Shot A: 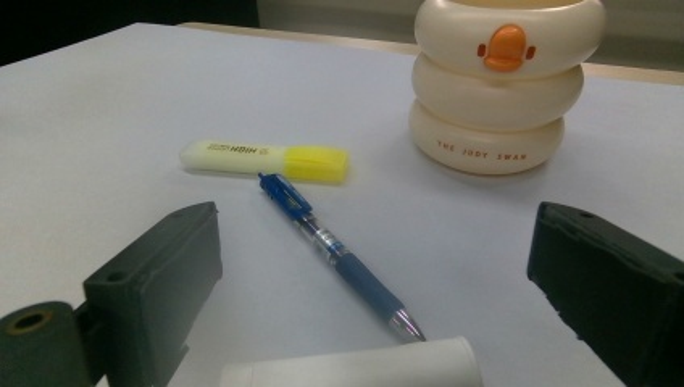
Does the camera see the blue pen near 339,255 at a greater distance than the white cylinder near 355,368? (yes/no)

yes

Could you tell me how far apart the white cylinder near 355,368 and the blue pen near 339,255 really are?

about 2.1 inches

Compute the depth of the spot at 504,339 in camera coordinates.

about 5.8 inches

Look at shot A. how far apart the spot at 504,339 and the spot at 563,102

about 5.2 inches

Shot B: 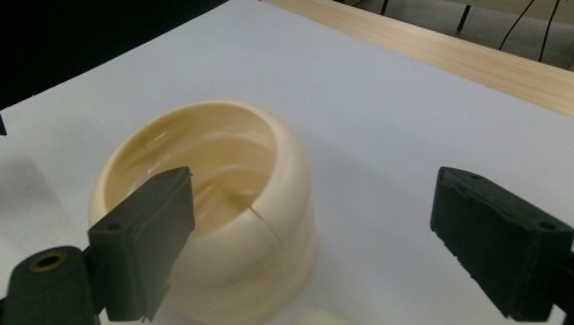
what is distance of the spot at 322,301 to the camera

about 7.0 inches

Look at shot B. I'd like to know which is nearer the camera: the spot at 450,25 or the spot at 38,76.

the spot at 38,76

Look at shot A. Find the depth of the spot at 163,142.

about 11.2 inches

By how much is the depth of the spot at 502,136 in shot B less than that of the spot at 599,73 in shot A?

6.1 inches

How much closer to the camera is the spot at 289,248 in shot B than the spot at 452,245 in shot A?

2.1 inches

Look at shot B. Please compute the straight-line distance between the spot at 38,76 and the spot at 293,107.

about 17.7 inches

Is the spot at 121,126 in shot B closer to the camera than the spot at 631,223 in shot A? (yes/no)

no

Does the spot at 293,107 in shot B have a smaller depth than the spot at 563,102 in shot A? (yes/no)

no

